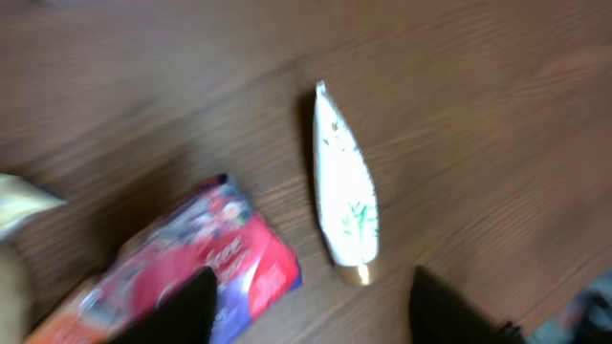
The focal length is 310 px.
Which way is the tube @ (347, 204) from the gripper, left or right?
right

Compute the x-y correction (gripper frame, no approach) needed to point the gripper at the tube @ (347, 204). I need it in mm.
41 millimeters right and 94 millimeters down

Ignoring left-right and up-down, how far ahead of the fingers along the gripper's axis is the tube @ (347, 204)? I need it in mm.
about 195 millimeters

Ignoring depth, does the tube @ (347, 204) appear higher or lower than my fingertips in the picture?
higher

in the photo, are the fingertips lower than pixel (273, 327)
no

